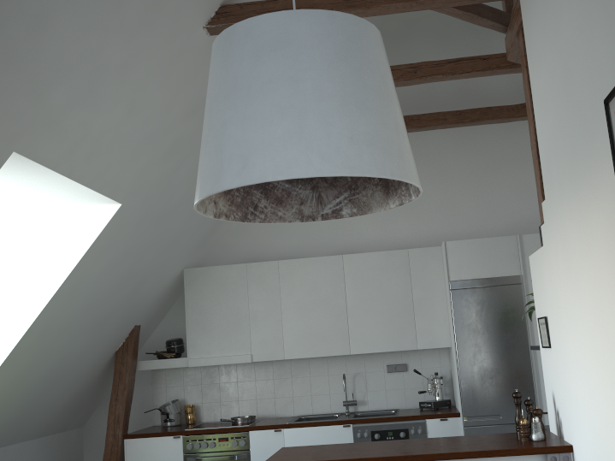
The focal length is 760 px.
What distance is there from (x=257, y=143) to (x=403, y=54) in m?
5.91

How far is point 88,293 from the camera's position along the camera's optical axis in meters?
5.62

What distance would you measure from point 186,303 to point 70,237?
205cm

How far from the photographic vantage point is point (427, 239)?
7330 millimetres

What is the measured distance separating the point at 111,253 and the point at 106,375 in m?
2.06

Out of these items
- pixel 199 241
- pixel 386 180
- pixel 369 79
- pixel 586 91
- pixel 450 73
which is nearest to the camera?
pixel 369 79

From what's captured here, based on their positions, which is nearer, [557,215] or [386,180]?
[386,180]

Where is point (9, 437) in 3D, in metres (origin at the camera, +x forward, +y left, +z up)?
(6.05, 2.34, -1.63)

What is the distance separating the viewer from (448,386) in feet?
23.3

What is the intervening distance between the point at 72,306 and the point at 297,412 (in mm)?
2638

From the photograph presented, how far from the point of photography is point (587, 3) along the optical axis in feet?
9.52

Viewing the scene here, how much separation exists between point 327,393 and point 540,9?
4.48 m

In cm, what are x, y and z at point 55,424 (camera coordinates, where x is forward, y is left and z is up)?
(677, 223, -171)

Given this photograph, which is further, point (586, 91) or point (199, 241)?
point (199, 241)

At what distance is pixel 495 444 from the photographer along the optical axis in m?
4.26

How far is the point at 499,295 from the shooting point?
6398 millimetres

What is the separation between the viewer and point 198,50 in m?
4.74

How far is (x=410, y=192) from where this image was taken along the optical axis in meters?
2.41

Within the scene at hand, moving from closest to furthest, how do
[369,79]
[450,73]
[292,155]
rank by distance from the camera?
[292,155] < [369,79] < [450,73]

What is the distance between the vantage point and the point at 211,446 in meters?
6.54

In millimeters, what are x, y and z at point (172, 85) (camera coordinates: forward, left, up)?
(4736, 842, 907)

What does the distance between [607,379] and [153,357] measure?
5217 millimetres

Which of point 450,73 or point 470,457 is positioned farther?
point 450,73
